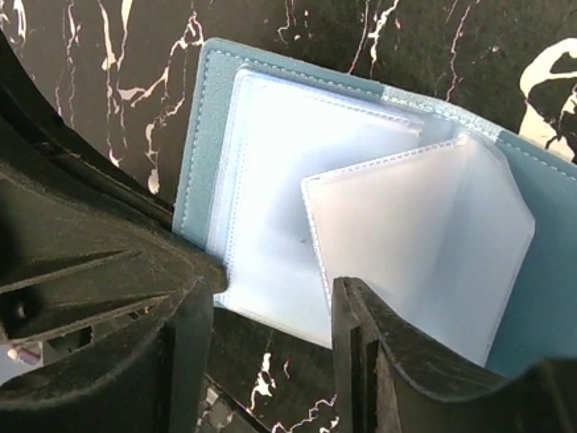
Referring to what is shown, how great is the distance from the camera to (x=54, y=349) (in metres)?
0.399

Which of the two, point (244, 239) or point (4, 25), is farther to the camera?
point (4, 25)

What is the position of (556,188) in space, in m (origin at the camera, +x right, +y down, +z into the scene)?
(0.076, -0.008, 0.146)

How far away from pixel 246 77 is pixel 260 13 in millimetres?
56

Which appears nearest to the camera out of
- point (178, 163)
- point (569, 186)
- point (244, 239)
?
point (569, 186)

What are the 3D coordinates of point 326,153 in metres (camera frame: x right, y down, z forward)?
(0.012, -0.019, 0.162)

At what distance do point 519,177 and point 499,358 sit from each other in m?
0.062

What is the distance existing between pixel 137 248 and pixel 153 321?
0.256 feet

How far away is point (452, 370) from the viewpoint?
7.8 centimetres

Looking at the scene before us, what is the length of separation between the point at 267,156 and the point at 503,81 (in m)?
0.075

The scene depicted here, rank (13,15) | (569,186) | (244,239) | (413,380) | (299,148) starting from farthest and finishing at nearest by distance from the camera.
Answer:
(13,15) > (244,239) > (299,148) > (569,186) > (413,380)

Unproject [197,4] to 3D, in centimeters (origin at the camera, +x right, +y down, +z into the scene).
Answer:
(-3.8, -8.9, 22.1)

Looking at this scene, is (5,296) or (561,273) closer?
(561,273)

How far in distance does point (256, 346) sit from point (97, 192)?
11.6 centimetres

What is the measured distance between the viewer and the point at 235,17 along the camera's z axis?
0.687 ft

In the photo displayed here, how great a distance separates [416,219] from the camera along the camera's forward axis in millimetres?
154

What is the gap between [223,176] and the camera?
0.579 feet

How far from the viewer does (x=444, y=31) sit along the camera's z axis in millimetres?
160

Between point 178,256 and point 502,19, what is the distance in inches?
5.08

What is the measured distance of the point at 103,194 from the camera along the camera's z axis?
0.582 ft

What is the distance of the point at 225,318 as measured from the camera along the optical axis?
0.263 m

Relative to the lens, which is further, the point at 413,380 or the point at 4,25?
the point at 4,25

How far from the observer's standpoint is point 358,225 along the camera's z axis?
15.7 centimetres
